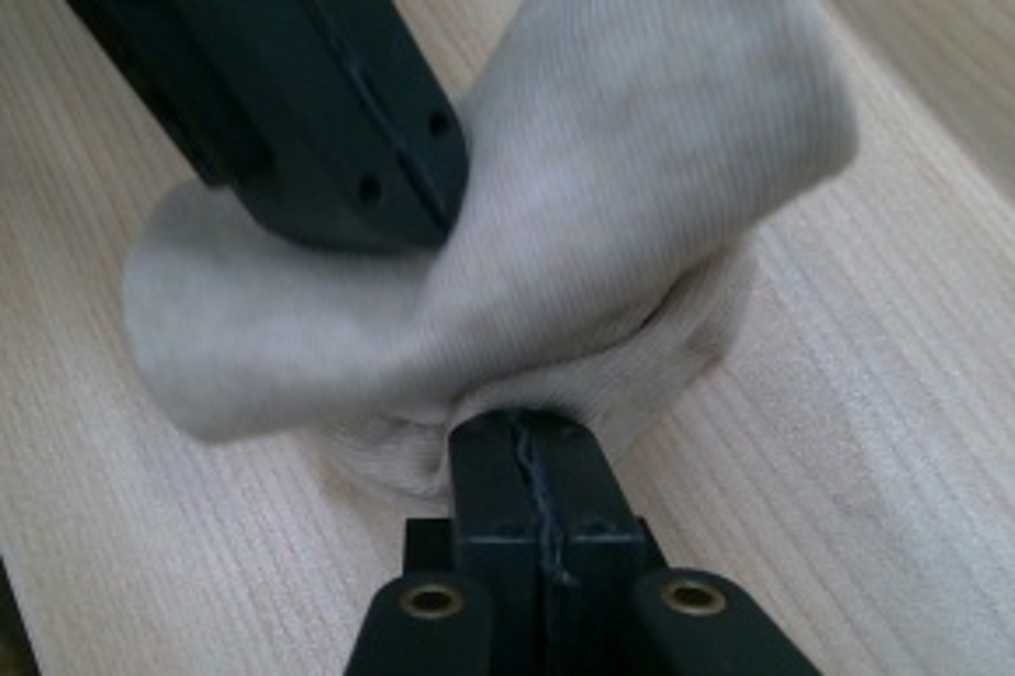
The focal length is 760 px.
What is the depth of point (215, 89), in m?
0.073
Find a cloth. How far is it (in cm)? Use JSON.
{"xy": [659, 113], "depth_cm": 7.1}
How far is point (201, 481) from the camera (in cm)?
12.4
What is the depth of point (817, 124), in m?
0.068
